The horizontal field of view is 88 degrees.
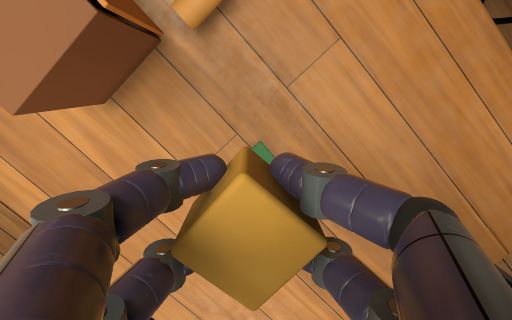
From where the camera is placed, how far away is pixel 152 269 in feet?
0.391

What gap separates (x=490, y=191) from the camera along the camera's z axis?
60.9cm

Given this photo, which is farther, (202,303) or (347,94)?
(202,303)

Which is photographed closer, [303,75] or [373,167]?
[303,75]

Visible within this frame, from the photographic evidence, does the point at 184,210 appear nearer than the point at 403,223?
No

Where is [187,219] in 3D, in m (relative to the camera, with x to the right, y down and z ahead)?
(-0.034, 0.029, 0.132)

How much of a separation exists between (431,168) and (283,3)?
471mm

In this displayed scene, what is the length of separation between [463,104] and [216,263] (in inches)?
25.55

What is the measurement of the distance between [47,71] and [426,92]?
648mm

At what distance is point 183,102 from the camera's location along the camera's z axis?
21.93 inches

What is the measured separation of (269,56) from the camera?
1.744 feet

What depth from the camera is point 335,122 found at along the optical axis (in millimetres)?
567

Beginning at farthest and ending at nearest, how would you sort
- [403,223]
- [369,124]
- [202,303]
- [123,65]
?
1. [202,303]
2. [369,124]
3. [123,65]
4. [403,223]

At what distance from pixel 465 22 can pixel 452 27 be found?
2.5cm

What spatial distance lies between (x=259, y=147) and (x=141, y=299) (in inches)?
18.88

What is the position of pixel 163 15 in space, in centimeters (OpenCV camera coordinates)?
(-17.7, -27.7, 51.2)

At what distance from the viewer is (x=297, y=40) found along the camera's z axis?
523 mm

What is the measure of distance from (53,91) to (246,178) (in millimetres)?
402

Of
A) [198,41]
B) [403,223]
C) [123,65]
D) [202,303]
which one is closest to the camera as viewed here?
[403,223]

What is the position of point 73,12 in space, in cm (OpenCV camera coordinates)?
(-21.4, -17.3, 31.3)

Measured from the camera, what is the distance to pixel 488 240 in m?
0.643

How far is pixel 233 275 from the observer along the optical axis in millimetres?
117

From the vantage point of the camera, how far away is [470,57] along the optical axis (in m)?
0.531
